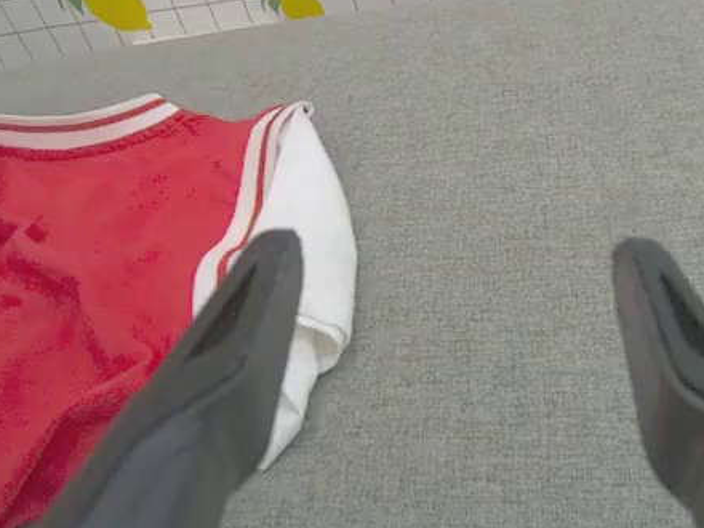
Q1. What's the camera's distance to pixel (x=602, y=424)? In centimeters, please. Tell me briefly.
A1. From the lens, pixel (x=602, y=424) is about 21.4 centimeters away.

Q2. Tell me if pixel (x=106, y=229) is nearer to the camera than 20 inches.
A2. yep

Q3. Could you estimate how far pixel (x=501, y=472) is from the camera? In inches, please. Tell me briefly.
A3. Pixel (x=501, y=472) sits 8.5 inches from the camera.

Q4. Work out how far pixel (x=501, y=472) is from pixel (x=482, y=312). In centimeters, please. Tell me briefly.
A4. Measured point to point, pixel (x=501, y=472) and pixel (x=482, y=312) are 5.6 centimeters apart.

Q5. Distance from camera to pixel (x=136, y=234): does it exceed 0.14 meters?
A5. yep

